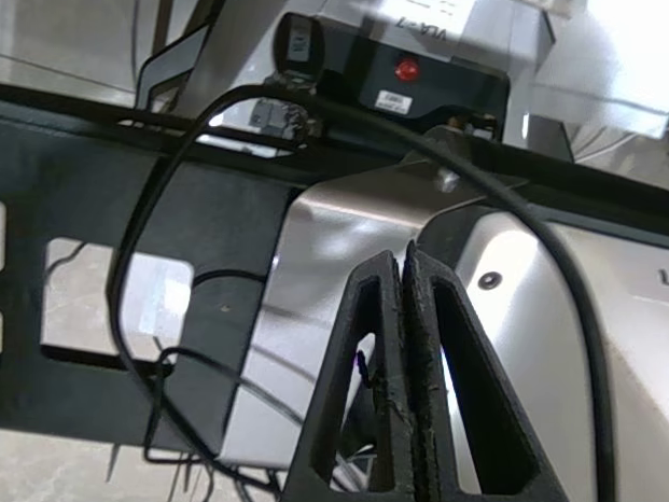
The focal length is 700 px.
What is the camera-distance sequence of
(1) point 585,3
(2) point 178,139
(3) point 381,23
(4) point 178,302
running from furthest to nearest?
(3) point 381,23 > (4) point 178,302 > (2) point 178,139 > (1) point 585,3

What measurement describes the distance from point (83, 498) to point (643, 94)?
1589mm

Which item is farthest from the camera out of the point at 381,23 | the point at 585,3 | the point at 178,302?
the point at 381,23

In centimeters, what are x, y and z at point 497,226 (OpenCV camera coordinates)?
(6.6, -0.9, 28.7)

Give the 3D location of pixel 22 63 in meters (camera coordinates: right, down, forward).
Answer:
(-0.460, -0.275, 1.071)

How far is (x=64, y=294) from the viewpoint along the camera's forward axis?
287 mm

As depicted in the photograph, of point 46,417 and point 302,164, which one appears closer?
point 302,164

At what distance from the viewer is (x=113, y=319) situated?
283 mm

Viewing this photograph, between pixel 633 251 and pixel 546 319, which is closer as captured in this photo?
pixel 546 319

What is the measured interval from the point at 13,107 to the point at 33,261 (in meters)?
0.059

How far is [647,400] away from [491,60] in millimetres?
718

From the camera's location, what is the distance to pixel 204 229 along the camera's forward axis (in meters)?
0.267

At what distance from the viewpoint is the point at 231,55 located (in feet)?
2.672

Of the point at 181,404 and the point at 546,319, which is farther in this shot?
the point at 181,404

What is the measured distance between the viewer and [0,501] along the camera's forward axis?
1517 mm

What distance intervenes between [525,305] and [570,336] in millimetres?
37

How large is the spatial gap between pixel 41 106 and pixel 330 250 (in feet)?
0.368

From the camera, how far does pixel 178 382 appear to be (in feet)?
1.001

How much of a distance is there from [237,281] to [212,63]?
1.964 feet

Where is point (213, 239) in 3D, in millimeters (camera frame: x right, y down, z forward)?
(-46, -4, 270)

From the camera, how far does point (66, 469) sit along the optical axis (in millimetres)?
1480

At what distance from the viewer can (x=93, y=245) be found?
0.883 feet

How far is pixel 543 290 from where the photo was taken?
0.888 ft
